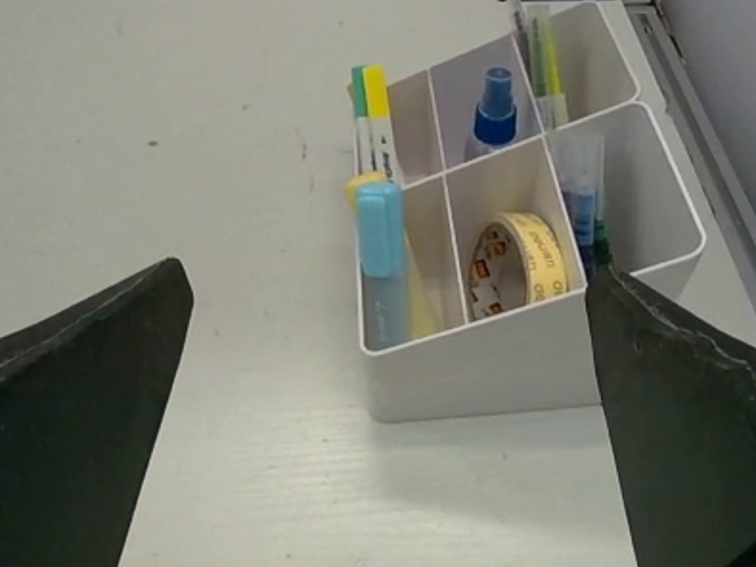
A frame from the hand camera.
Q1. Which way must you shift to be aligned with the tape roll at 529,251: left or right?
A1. I'm going with right.

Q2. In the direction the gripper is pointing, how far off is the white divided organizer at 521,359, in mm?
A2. 83mm ahead.

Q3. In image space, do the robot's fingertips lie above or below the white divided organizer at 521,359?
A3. The robot's fingertips appear above the white divided organizer at 521,359 in the picture.

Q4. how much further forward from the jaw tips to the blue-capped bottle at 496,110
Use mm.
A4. The blue-capped bottle at 496,110 is 200mm ahead.

